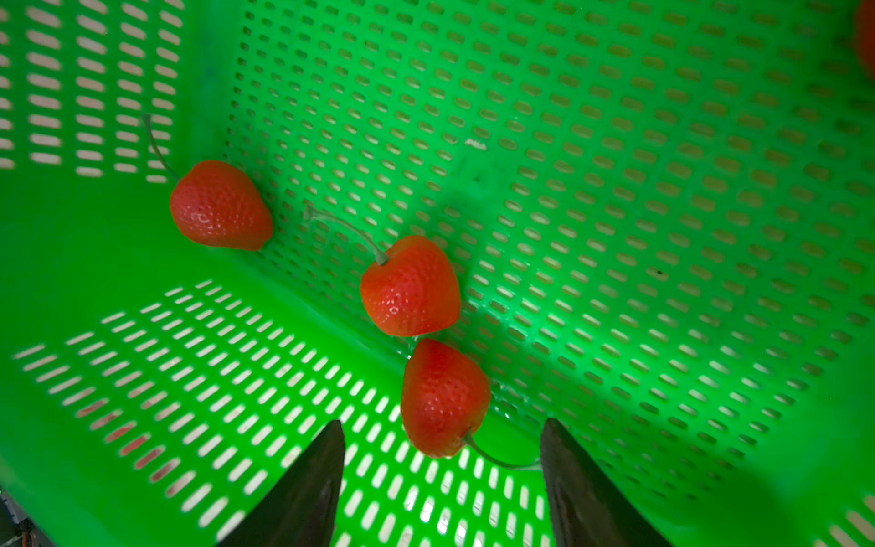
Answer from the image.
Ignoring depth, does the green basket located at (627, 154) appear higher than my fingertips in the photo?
Yes.
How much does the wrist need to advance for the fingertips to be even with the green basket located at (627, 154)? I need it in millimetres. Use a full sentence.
Depth-wise, along the approach, the green basket located at (627, 154) lies in front of the fingers by 67mm.
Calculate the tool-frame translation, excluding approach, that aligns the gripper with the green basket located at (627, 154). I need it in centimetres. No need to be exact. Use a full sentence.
To line the gripper up with the green basket located at (627, 154) in its own frame, it should move 8cm right and 7cm up.
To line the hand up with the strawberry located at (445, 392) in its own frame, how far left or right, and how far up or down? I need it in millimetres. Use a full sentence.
The alignment correction needed for the strawberry located at (445, 392) in the gripper's own frame is 3mm right and 27mm down.
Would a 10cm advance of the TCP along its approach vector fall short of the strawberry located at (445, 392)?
no
